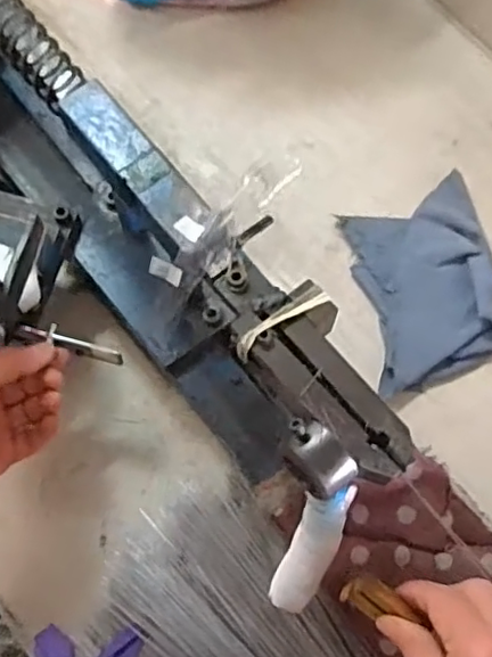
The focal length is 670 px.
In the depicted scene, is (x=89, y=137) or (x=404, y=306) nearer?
(x=89, y=137)

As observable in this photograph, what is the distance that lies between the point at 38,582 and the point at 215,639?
13.7 centimetres

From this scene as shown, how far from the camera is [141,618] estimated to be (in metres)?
0.429

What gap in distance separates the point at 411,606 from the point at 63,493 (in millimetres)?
267

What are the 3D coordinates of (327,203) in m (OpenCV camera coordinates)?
(0.069, -0.103, 0.592)

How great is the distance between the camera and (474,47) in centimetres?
64.2

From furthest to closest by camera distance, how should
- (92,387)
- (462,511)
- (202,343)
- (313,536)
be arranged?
(92,387), (202,343), (462,511), (313,536)

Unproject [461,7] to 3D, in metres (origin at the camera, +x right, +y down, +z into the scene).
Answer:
(0.192, -0.281, 0.645)

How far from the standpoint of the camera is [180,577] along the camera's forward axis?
441 millimetres

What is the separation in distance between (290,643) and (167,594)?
0.088 metres

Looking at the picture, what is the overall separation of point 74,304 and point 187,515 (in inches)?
7.42

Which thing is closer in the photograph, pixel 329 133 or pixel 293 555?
pixel 293 555

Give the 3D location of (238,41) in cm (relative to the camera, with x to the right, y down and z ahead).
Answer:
(-0.8, -25.9, 65.7)

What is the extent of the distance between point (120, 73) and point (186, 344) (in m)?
0.284

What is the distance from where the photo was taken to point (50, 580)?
0.462m

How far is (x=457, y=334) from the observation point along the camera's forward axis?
0.524m

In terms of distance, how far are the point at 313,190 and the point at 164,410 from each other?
0.771 feet

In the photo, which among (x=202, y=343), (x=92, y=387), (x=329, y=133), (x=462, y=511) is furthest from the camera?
(x=329, y=133)

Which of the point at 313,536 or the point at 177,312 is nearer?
the point at 313,536

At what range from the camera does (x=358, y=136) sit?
24.53 inches

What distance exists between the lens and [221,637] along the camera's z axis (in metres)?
0.426

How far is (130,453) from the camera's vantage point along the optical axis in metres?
0.495

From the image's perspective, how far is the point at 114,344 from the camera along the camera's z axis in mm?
531
